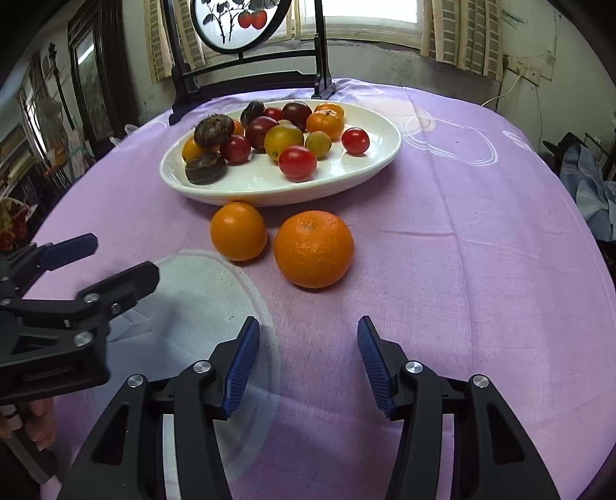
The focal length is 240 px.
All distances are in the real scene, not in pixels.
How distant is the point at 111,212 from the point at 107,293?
22.4 cm

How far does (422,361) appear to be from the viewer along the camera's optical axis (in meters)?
0.109

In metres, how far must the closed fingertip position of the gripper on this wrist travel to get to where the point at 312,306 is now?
0.013

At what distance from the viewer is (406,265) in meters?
0.148

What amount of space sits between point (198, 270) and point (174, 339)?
0.174 ft

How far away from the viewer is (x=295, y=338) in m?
0.125

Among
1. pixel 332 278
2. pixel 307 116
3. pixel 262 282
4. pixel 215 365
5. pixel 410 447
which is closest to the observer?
pixel 410 447

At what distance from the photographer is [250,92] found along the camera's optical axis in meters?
0.443

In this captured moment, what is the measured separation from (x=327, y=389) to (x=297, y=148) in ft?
0.580

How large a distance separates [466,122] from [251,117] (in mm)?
351

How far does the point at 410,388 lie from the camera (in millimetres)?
68

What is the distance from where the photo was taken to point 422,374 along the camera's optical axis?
0.070 metres

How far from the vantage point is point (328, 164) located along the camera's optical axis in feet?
0.703

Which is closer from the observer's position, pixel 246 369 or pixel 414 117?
pixel 246 369

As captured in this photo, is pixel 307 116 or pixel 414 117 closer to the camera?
pixel 307 116

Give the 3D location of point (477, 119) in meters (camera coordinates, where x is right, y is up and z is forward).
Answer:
(0.320, 0.270, 0.303)

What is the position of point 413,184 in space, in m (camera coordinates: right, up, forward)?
(0.098, 0.072, 0.199)

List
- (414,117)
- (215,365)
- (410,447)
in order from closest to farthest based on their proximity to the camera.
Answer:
(410,447)
(215,365)
(414,117)

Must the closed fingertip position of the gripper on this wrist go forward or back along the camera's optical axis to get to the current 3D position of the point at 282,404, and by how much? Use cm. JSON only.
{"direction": "back", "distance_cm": 2.6}

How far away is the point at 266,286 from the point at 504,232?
202 millimetres

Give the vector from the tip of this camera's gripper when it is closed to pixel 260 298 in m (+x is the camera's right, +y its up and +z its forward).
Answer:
(-0.031, 0.014, 0.012)

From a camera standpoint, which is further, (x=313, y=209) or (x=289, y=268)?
(x=313, y=209)

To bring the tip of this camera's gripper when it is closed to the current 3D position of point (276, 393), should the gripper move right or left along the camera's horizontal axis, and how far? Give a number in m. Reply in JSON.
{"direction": "left", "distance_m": 0.018}

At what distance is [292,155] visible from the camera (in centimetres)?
18.1

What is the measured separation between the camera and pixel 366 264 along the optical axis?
15.1 cm

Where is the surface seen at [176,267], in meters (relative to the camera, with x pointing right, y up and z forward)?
(-0.101, -0.004, 0.160)

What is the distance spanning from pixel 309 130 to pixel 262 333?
22.6 cm
